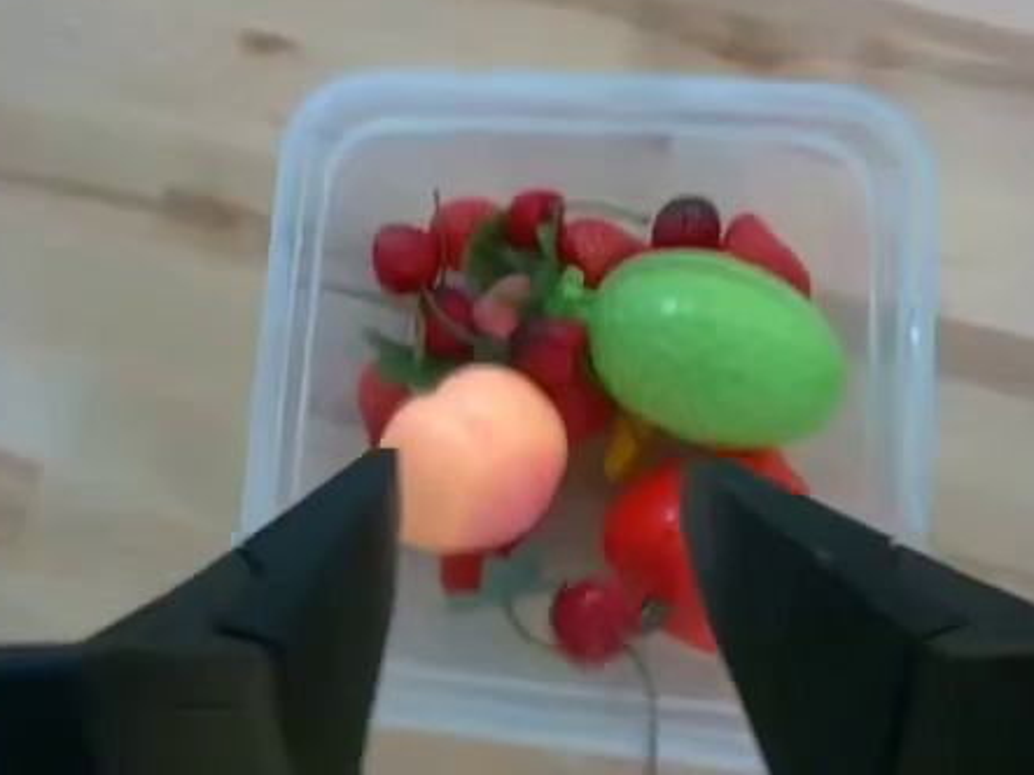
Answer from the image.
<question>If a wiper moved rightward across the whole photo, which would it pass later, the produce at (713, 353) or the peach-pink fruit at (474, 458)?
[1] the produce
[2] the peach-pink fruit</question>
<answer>[1]</answer>
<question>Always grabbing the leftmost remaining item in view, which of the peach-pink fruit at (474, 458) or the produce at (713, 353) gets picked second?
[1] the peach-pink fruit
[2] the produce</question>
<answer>[2]</answer>
